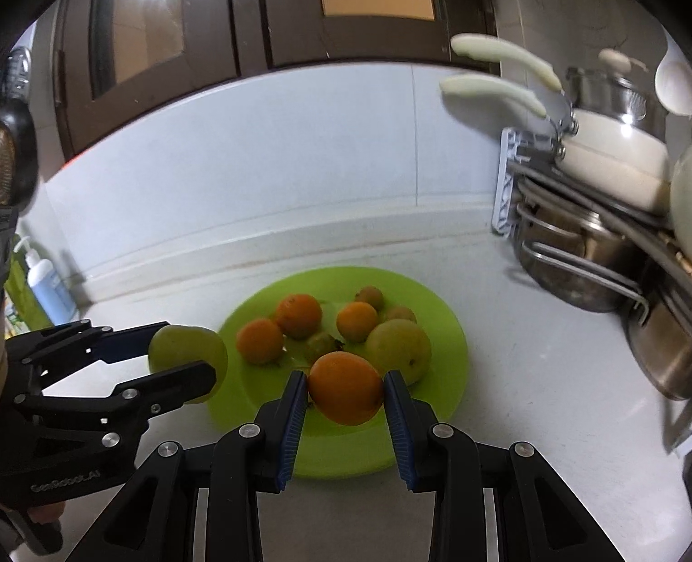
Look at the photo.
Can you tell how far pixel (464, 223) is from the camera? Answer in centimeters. 38.0
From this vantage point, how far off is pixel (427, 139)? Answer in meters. 0.319
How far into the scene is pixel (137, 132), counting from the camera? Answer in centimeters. 24.8
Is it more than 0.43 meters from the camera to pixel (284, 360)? no
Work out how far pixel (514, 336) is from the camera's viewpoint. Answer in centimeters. 22.9
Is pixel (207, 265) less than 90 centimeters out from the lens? yes
